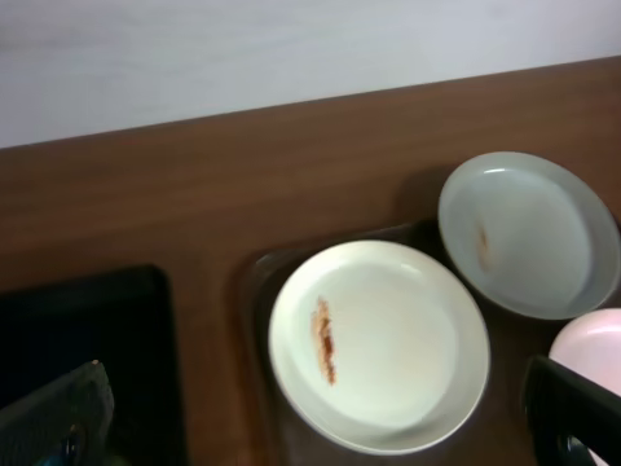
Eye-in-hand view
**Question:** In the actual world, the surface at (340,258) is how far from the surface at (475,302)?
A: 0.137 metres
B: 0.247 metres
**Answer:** A

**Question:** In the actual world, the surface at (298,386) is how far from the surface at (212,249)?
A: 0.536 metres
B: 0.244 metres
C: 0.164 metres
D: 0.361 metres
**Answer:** C

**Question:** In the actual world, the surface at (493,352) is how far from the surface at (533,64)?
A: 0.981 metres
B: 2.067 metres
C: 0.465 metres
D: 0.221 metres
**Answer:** C

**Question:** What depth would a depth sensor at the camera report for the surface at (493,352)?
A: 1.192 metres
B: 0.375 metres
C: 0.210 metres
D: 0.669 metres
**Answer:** B

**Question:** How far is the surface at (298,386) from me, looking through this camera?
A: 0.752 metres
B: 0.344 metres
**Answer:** B

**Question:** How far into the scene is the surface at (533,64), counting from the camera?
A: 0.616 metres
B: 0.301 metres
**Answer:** A

